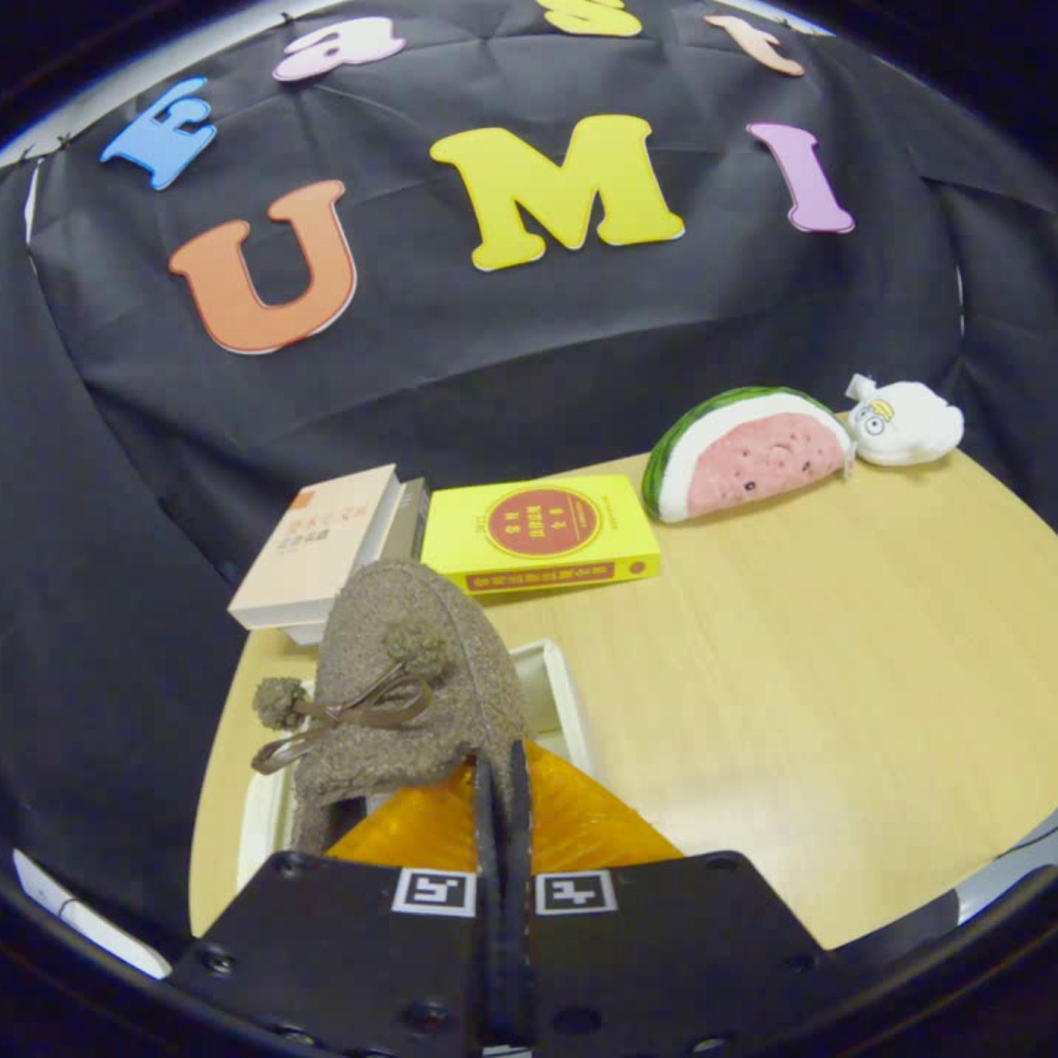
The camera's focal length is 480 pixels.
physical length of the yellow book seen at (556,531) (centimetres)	26.4
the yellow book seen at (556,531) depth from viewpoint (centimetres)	54.2
